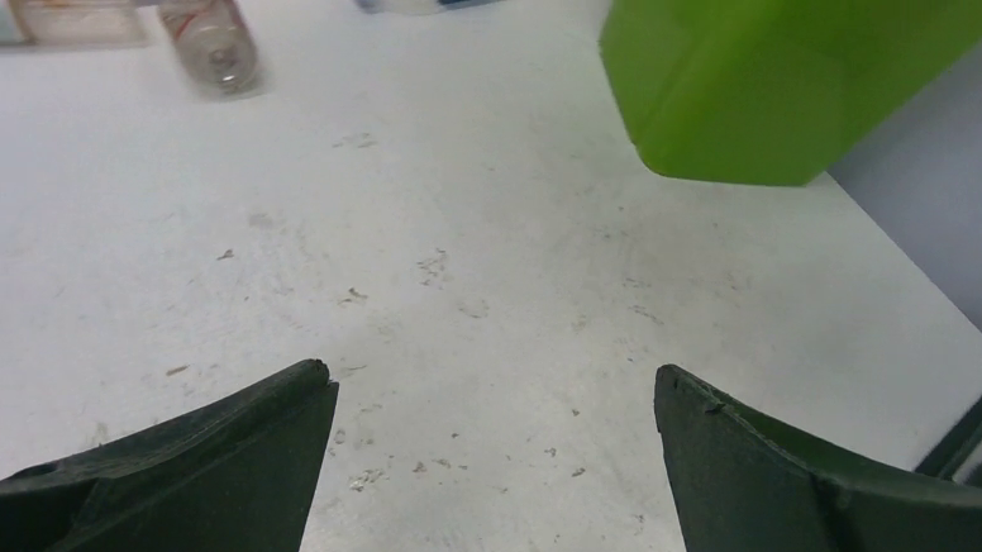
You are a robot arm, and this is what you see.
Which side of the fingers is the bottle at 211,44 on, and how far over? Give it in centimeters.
Approximately 23.3 cm to the left.

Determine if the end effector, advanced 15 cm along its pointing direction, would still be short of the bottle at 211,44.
Yep

